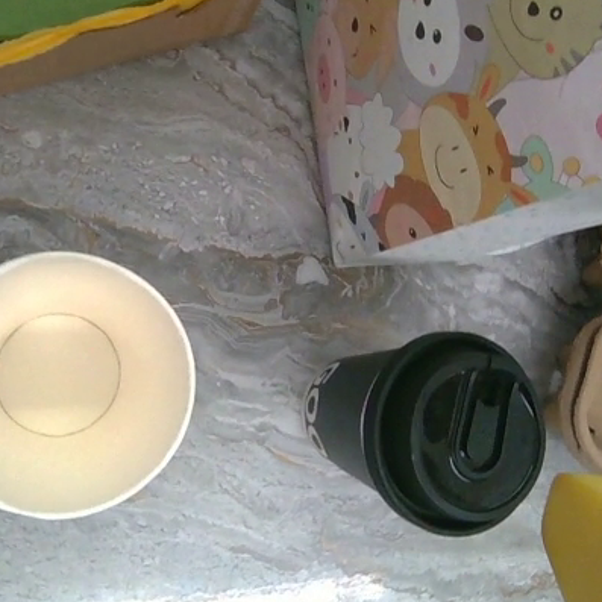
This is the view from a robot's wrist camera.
Distance of the lidless cup from the gripper fingertips (cm)? Leave out the unit.

22.3

can u tell if the lidded coffee is left or right of gripper

right

Give the depth of the lidded coffee relative to the camera. Use cm. Leave out the unit.

24.5

